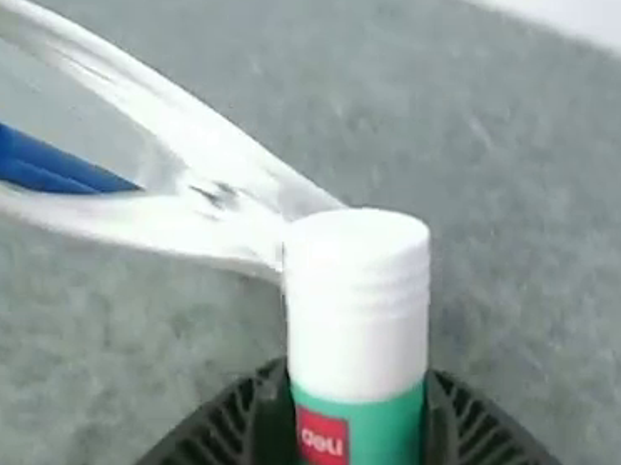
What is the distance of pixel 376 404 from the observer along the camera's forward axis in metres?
0.115

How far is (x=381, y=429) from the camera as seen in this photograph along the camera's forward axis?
0.117 meters

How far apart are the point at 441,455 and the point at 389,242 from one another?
0.111ft

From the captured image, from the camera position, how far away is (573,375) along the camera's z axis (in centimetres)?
32.7

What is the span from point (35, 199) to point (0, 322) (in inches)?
7.83

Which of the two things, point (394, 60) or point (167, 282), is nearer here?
point (167, 282)

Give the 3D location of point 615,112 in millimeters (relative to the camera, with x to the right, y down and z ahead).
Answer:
(188, -75, 448)

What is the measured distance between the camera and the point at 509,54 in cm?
49.3

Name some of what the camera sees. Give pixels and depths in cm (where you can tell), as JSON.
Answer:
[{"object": "green-and-white glue stick", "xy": [358, 344], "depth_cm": 11.3}, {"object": "pouch", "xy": [157, 160]}]

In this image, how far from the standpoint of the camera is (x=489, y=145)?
1.423ft

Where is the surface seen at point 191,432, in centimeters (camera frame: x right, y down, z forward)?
(-1.6, 2.8, 10.6)

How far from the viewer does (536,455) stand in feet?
0.323

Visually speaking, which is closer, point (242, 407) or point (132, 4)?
point (242, 407)

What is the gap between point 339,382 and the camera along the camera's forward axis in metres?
0.115

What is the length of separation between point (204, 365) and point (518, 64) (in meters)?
0.287

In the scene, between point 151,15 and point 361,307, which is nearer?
point 361,307

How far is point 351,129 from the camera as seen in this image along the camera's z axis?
45.0 cm
